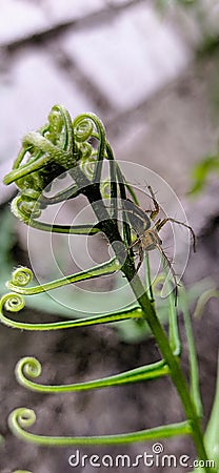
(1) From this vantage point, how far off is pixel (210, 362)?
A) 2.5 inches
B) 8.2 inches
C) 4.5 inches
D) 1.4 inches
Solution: B)
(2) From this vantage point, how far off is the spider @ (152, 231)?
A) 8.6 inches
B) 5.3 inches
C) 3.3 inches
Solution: B)
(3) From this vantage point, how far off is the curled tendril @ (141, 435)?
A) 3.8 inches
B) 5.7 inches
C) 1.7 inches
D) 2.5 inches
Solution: B)
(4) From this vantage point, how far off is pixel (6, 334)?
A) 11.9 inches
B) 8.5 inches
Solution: B)
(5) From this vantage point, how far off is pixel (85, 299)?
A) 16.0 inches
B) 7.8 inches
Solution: B)
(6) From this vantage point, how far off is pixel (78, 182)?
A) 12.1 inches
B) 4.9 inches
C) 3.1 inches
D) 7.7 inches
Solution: B)
